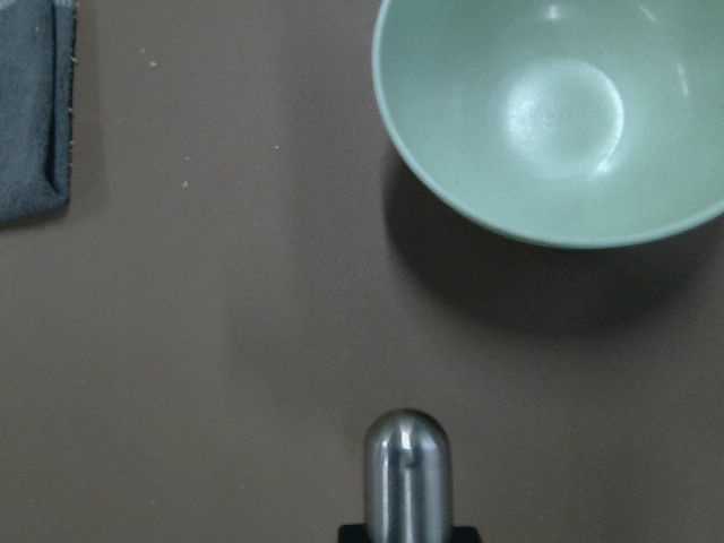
Question: What depth does the camera see point (278, 225) at? Round it.
Answer: 23 cm.

Question: Guess how far point (52, 170) is from the lens. Round it.
Answer: 25 cm.

Question: i need the depth for point (27, 431)
Round it.
Answer: 24 cm.

Question: What's the z-distance of point (36, 140) from the camera? Round it.
Answer: 24 cm.

Question: Does point (665, 167) lie beyond 8.3 cm of the camera?
Answer: Yep.

Question: What's the 3D distance point (589, 293) to point (665, 167)? Round it.
Answer: 5 cm.

